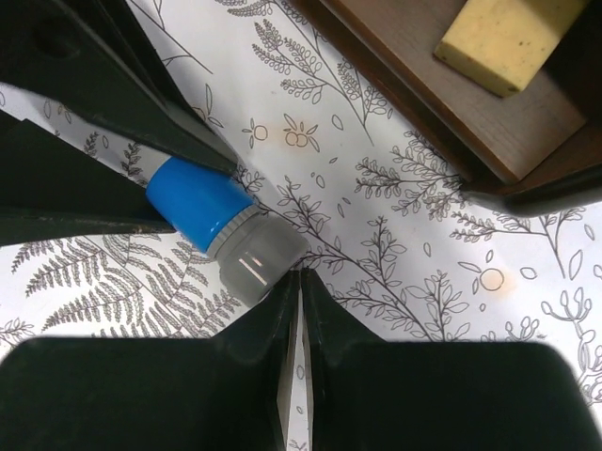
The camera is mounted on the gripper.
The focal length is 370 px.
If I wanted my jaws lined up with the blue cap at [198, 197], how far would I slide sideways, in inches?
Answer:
1.3 inches to the left, more or less.
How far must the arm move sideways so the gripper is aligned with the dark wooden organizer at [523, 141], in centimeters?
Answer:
That's 5.9 centimeters to the right.
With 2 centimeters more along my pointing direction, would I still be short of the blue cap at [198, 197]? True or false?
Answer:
false
